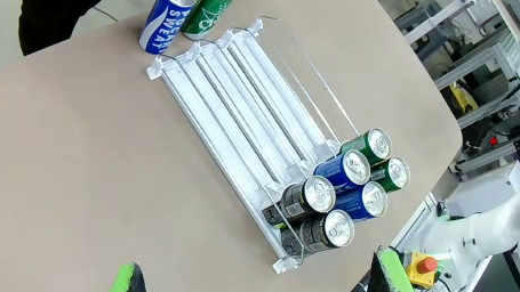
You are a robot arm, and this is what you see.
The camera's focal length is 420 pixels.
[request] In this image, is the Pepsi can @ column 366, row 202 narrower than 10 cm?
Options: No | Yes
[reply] Yes
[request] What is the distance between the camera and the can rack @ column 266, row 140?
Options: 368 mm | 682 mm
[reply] 682 mm
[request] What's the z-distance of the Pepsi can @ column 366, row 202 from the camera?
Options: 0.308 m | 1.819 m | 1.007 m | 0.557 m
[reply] 0.557 m
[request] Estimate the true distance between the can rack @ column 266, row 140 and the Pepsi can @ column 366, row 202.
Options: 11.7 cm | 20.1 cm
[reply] 20.1 cm
